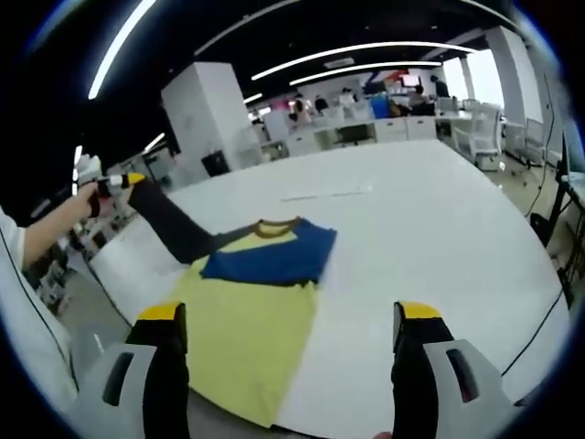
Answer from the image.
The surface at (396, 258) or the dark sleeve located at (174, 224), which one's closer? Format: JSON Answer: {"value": "surface at (396, 258)"}
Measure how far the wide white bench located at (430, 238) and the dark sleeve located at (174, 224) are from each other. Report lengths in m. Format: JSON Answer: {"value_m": 0.591}
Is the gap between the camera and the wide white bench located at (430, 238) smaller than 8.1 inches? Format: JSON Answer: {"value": false}
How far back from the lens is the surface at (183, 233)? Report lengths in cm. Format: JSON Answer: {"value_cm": 46.5}
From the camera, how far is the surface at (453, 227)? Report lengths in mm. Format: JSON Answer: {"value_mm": 297}
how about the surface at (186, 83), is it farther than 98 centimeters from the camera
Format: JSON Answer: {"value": true}
